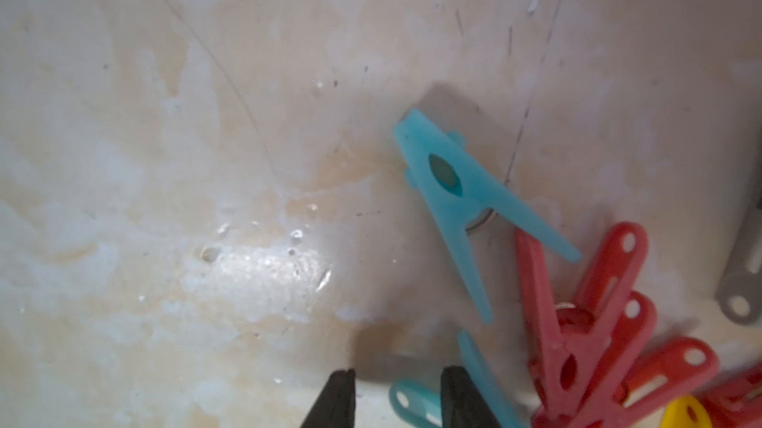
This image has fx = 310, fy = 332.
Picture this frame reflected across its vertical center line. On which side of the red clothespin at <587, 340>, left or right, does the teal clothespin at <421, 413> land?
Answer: right
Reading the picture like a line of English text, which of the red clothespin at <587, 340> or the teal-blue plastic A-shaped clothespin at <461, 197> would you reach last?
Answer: the red clothespin
